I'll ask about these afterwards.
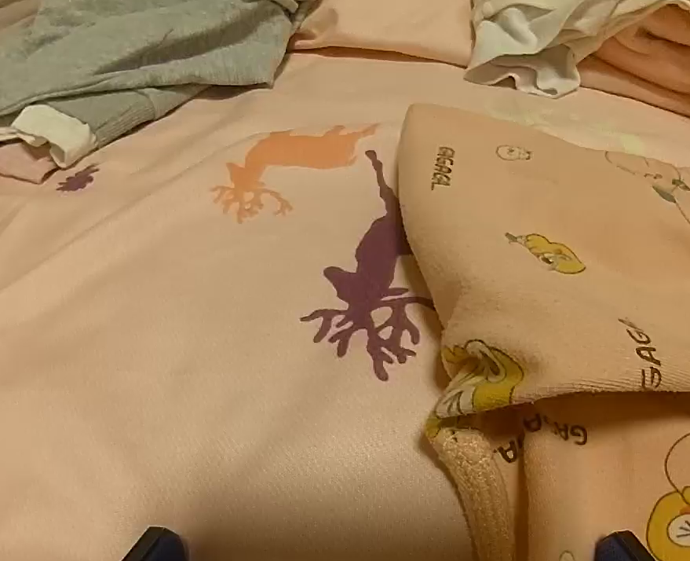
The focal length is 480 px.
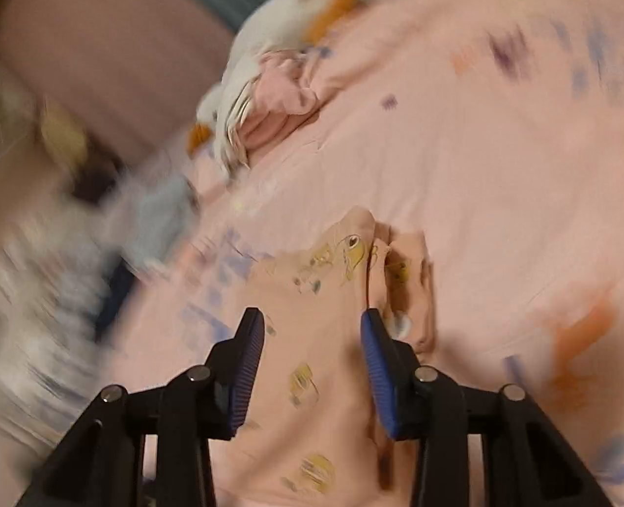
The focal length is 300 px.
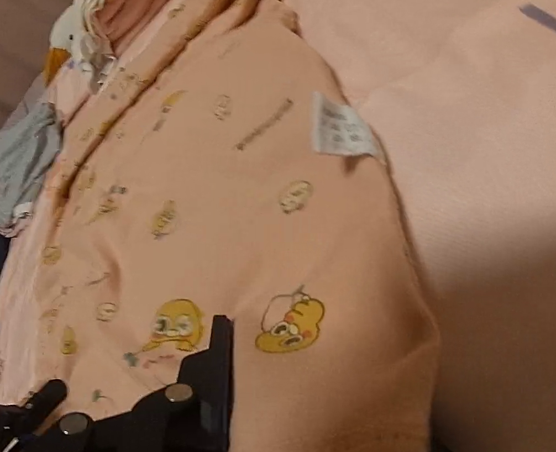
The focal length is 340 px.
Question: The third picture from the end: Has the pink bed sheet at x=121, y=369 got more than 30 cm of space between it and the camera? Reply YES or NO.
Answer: NO

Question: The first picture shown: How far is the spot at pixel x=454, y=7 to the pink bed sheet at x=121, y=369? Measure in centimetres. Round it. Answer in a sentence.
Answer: Measured in 3D, the distance from the spot at pixel x=454, y=7 to the pink bed sheet at x=121, y=369 is 35 cm.

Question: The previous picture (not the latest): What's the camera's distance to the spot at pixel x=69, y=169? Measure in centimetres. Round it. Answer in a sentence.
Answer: The distance from the camera to the spot at pixel x=69, y=169 is 148 cm.

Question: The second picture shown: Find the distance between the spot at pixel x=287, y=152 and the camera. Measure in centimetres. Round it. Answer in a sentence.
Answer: From the lens, the spot at pixel x=287, y=152 is about 55 cm away.

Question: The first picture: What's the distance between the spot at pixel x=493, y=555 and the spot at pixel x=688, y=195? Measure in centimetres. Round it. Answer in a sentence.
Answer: distance from the spot at pixel x=493, y=555 to the spot at pixel x=688, y=195 is roughly 18 cm

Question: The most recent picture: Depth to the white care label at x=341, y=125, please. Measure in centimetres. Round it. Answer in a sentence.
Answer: In camera coordinates, the white care label at x=341, y=125 has a depth of 13 cm.

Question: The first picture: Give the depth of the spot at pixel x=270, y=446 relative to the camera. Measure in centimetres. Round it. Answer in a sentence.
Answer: Looking through the camera, the spot at pixel x=270, y=446 is about 11 cm away.

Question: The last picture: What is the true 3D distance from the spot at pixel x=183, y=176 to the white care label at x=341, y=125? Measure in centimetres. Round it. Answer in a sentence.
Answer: Measured point to point, the spot at pixel x=183, y=176 and the white care label at x=341, y=125 are 10 cm apart.

